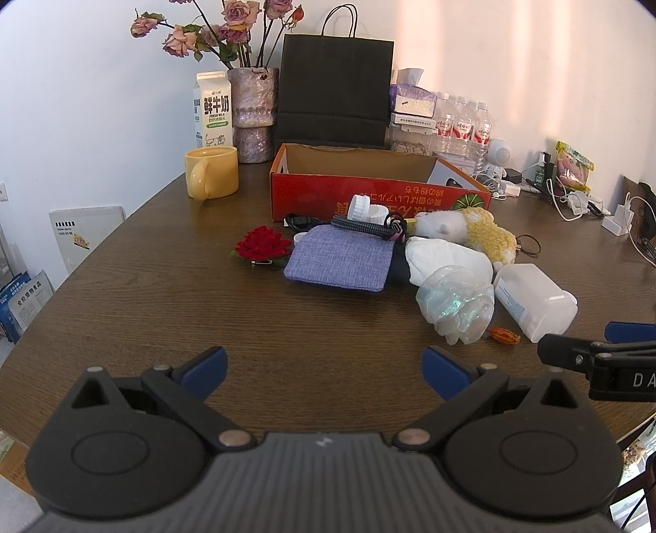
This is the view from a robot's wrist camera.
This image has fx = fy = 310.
Pixel 136,400 appears at a camera distance of 8 cm.
Measured from the camera, the farther of pixel 475,397 and pixel 454,238 is pixel 454,238.
Depth comparison of pixel 349,156 and pixel 291,208: the farther is pixel 349,156.
From where the picture was taken, pixel 72,279 is about 28 cm away.
